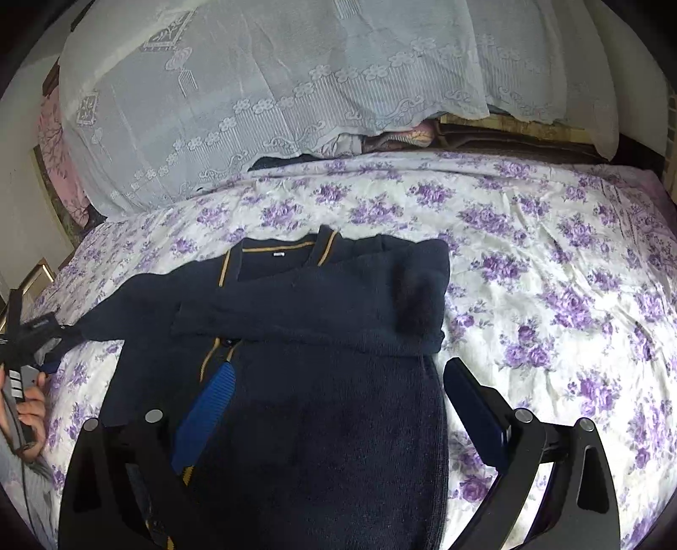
What's the straight distance from pixel (155,177) over to pixel (425,413), in centimetres? A rough figure will do. Write numbers in words.
Ninety-three centimetres
depth from camera for pixel (155,177)
Measure in centimetres. A rough figure will do. Write numbers in words.
Sixty-four centimetres
Find the distance between pixel (425,413) and the camera. Measure in centimetres. A rough figure will do. Write numbers in words.
Fifteen centimetres
How far does pixel (543,281) lie from the point of view of this shot, in centimetres? A rough figure will do. Write numbers in words.
Twenty-one centimetres
